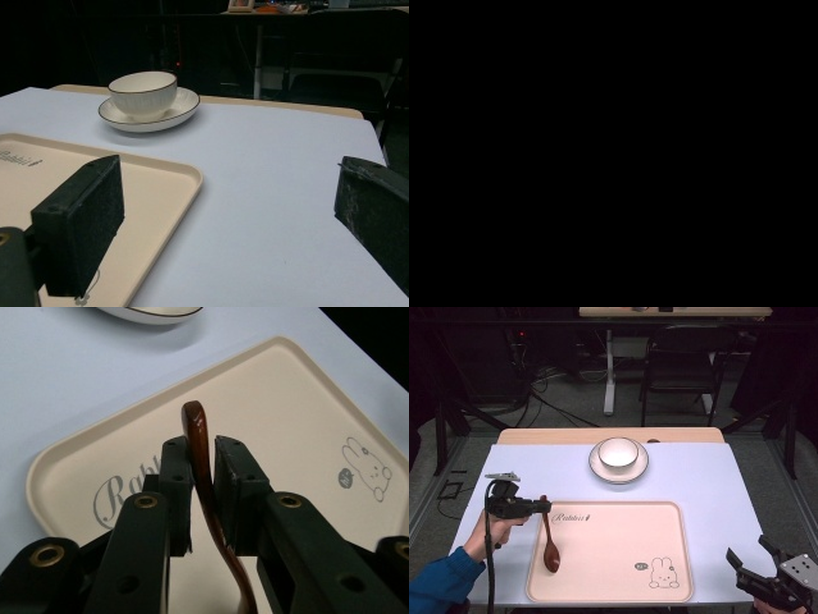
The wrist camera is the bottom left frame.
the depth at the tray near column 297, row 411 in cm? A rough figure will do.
34
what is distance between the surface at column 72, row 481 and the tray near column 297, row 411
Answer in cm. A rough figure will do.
26
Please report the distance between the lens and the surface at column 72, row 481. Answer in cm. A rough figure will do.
17
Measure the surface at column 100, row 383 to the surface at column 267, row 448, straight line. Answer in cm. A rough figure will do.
17
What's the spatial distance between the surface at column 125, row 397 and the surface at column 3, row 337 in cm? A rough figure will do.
10
